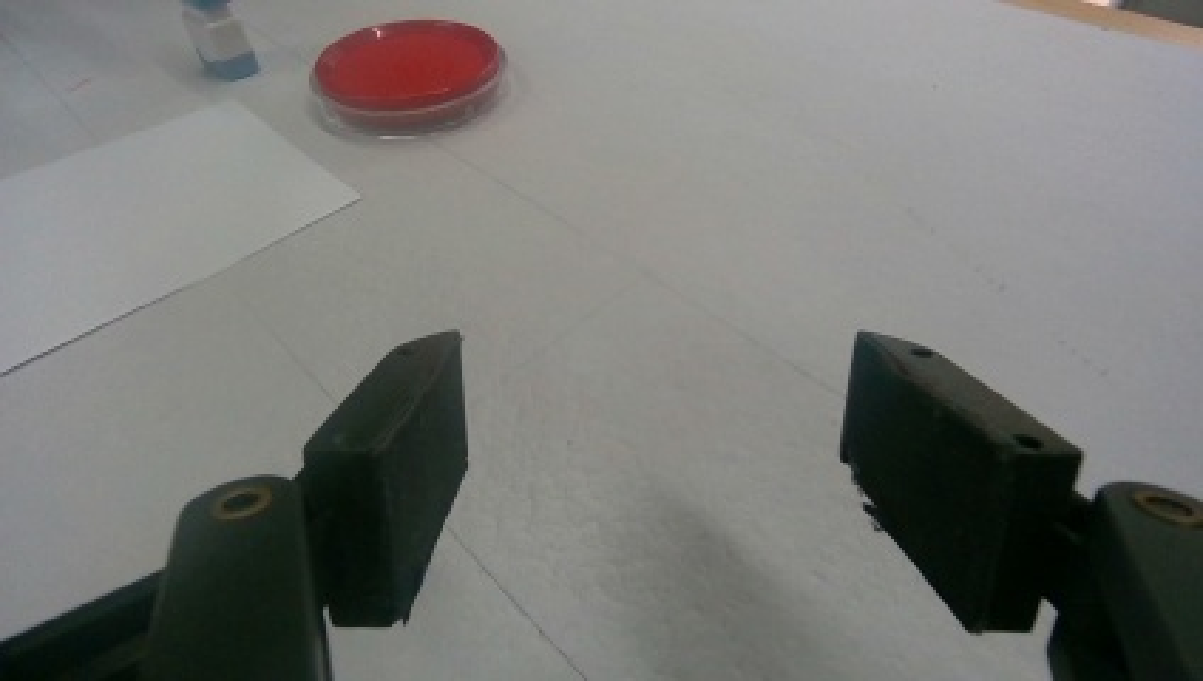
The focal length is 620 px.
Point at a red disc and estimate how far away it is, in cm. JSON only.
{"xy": [407, 63], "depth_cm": 25.6}
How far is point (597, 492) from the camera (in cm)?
14.1
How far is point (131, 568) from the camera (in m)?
0.129
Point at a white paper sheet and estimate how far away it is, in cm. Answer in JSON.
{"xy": [131, 219], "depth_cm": 20.7}
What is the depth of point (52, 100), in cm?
26.2
